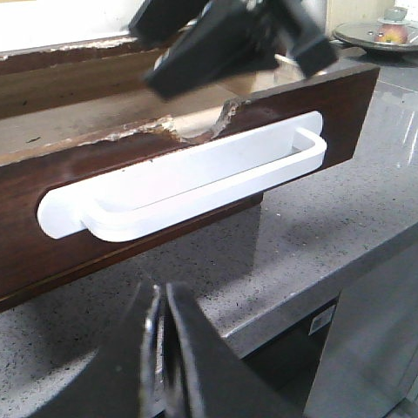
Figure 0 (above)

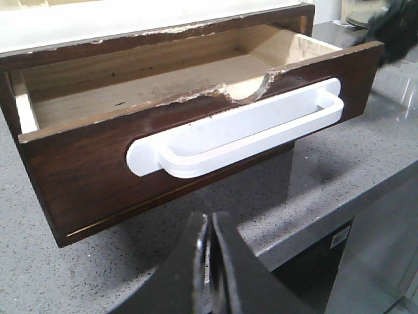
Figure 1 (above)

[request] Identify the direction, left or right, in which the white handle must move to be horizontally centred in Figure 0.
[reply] right
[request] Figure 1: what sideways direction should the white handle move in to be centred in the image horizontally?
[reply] left
